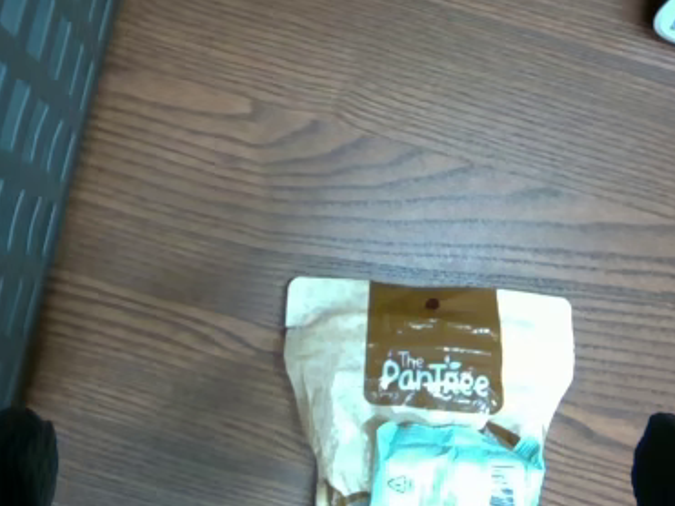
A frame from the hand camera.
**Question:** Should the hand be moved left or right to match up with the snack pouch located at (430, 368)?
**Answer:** Right

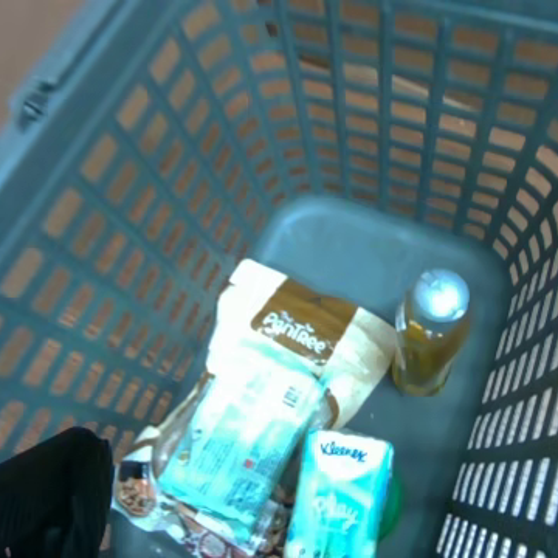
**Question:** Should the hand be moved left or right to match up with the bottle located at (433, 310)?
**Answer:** Right

